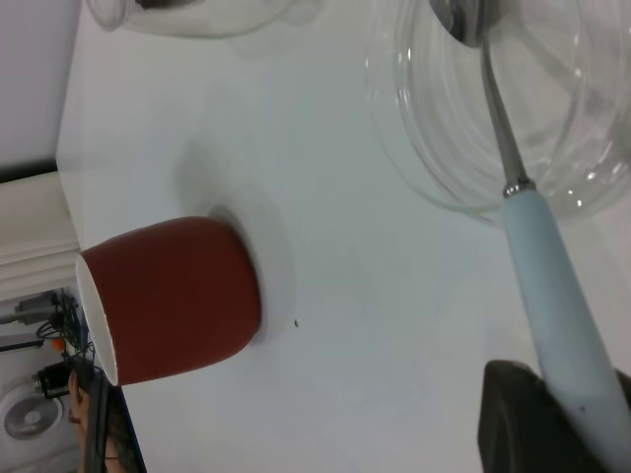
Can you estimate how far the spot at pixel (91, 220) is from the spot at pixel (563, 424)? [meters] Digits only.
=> 0.766
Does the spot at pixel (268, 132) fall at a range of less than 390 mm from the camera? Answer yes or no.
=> yes
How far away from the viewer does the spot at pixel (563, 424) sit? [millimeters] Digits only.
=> 97
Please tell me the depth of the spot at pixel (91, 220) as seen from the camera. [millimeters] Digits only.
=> 787
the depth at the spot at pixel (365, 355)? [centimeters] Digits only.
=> 27.3
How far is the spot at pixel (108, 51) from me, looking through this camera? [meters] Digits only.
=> 0.515
